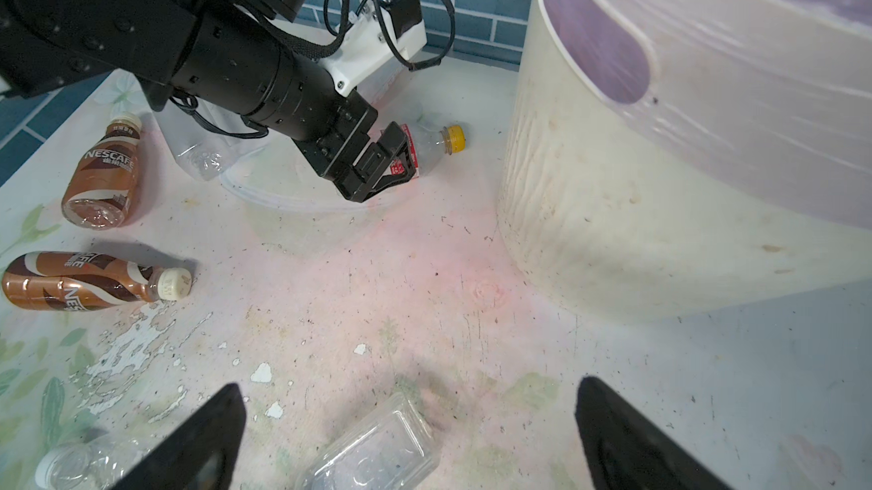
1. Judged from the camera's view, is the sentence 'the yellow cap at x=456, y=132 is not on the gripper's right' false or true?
false
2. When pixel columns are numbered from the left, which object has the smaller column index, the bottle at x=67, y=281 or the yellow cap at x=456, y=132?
the bottle
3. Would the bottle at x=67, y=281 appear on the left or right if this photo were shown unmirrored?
left
